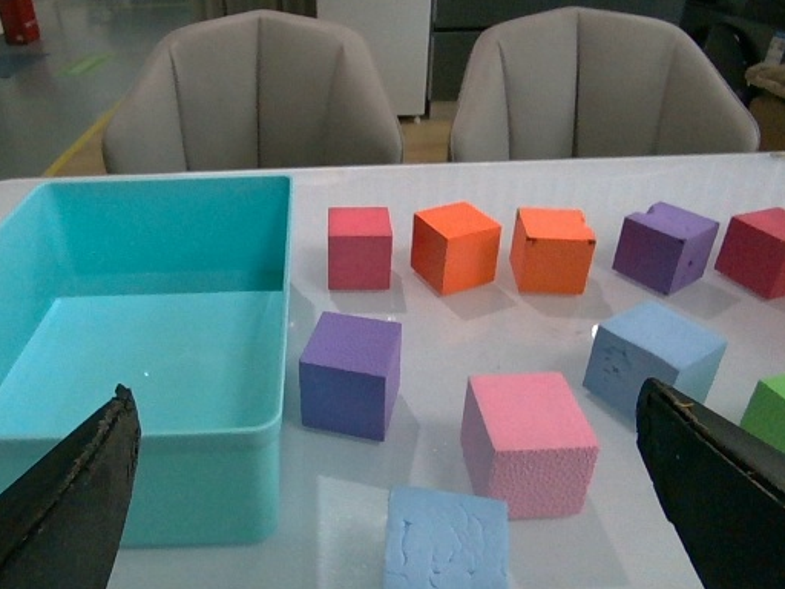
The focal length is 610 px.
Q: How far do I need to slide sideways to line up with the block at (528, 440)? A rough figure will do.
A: 11 cm right
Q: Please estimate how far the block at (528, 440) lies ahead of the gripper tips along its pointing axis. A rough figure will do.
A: 17 cm
